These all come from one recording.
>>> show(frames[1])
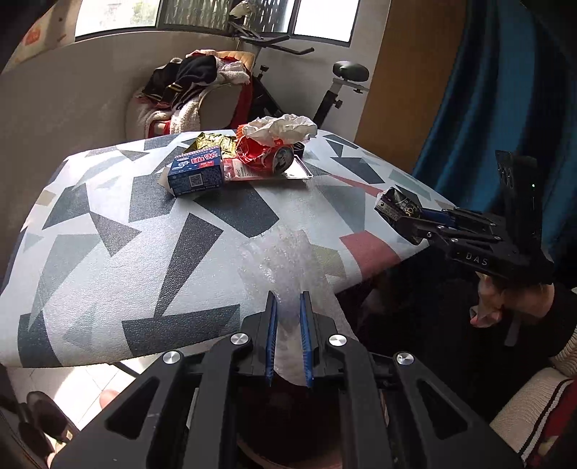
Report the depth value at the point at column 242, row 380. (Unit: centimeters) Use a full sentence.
The point at column 242, row 380 lies at roughly 6.6 centimeters from the camera.
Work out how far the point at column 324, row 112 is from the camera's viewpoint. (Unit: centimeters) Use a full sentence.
In this image, the depth of the point at column 324, row 112 is roughly 109.1 centimeters.
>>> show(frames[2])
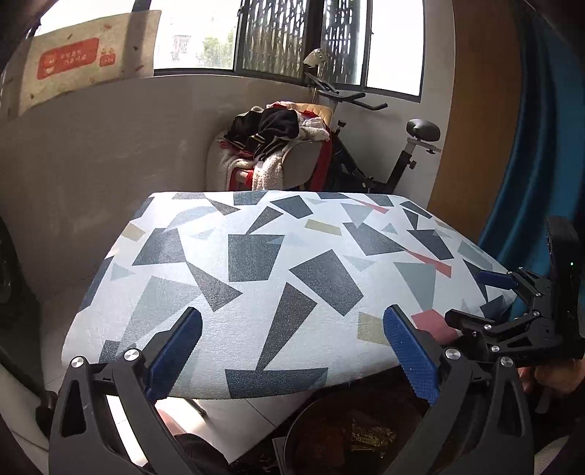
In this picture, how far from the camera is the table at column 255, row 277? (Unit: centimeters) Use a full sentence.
In this image, the depth of the table at column 255, row 277 is roughly 36.2 centimeters.
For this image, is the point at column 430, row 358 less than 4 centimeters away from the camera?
No.
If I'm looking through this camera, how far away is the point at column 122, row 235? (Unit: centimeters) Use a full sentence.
Looking through the camera, the point at column 122, row 235 is about 41.5 centimeters away.
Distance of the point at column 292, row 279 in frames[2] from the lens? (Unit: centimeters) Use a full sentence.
The z-distance from the camera to the point at column 292, row 279 in frames[2] is 36.5 centimeters.
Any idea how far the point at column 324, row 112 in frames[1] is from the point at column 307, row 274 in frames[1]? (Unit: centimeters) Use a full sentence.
Measured point to point, the point at column 324, row 112 in frames[1] and the point at column 307, row 274 in frames[1] are 122.6 centimeters apart.
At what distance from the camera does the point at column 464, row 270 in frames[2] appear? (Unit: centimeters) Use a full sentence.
The point at column 464, row 270 in frames[2] sits 41.3 centimeters from the camera.
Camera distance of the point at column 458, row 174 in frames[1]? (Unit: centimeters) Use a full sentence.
The point at column 458, row 174 in frames[1] is at a depth of 53.3 centimeters.
